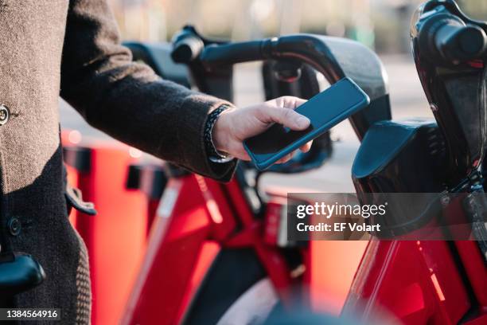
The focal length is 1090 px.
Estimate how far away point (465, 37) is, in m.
1.182
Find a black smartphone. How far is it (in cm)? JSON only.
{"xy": [320, 123], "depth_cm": 126.2}
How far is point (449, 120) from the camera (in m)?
1.259
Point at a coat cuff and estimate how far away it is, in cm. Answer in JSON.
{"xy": [196, 137], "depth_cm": 146.8}
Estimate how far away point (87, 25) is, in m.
1.558
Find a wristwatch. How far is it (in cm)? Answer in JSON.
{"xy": [209, 137], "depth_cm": 146.0}
